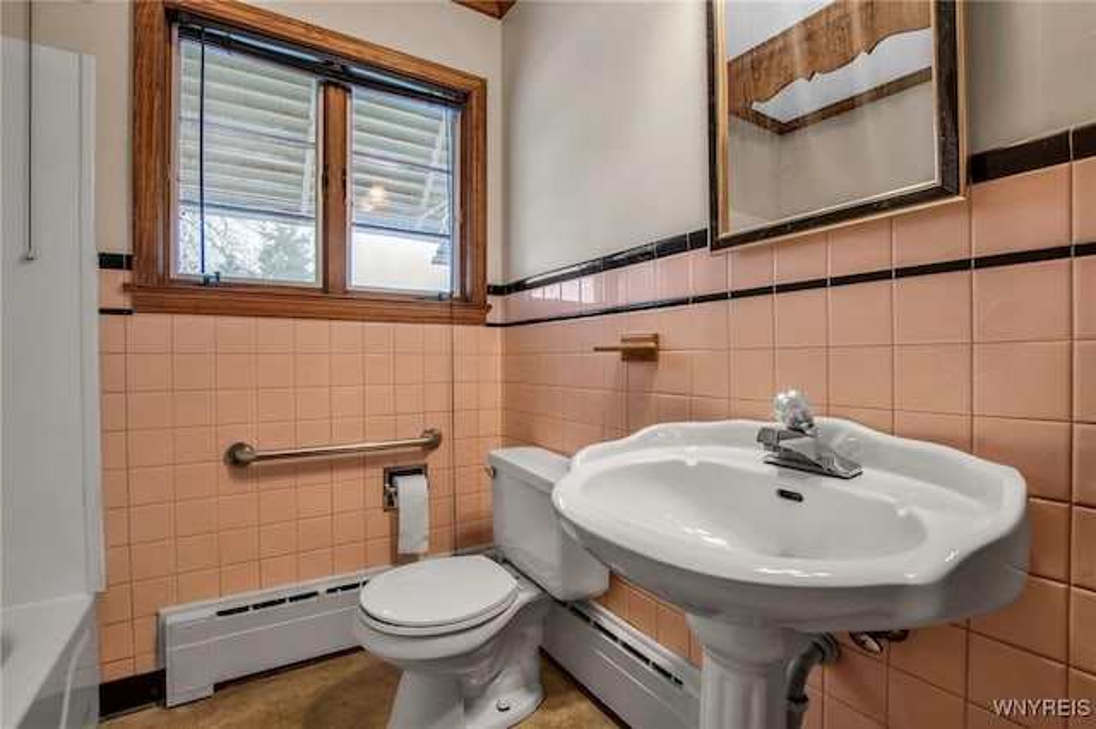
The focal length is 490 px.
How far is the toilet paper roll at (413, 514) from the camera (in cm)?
171.6
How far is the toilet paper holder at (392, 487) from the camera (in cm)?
177.7
